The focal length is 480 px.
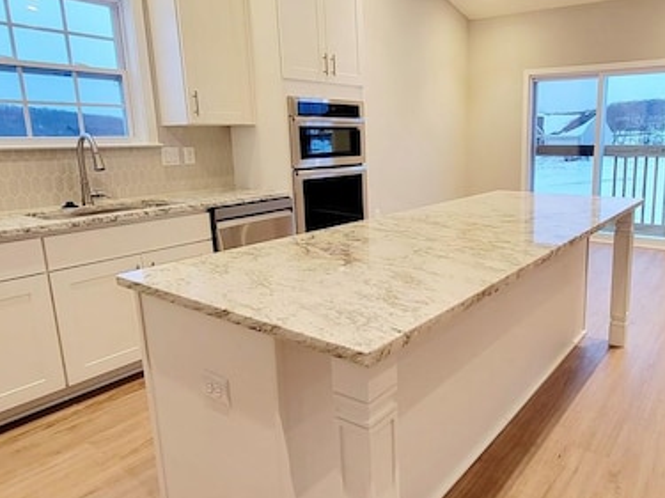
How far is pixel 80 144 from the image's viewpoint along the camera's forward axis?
2719mm

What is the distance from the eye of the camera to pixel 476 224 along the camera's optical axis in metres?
1.85

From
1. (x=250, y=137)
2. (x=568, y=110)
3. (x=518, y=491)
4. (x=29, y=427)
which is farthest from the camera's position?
(x=568, y=110)

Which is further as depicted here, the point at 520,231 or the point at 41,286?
the point at 41,286

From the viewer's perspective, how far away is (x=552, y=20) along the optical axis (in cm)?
476

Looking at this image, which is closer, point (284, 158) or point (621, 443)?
point (621, 443)

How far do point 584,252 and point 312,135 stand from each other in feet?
6.21

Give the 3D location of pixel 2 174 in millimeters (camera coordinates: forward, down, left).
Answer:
(2616, -381, 1613)

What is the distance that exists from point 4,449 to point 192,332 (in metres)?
1.47

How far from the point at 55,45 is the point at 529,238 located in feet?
8.90

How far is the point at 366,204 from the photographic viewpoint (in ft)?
12.5

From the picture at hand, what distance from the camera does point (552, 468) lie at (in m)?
1.71

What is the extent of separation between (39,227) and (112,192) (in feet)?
2.67

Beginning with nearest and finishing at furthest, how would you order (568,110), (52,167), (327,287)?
(327,287)
(52,167)
(568,110)

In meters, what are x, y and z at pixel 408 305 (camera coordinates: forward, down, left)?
(1.01, 0.12, -0.17)

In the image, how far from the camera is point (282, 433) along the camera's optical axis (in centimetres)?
109

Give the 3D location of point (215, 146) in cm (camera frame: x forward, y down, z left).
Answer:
(337, -71, 77)

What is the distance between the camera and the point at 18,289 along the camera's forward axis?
2.19m

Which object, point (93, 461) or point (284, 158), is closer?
point (93, 461)

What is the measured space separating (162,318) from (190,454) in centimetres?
39

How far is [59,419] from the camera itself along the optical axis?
7.71ft

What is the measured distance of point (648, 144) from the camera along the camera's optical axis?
4.54m

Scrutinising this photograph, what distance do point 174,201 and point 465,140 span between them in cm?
401
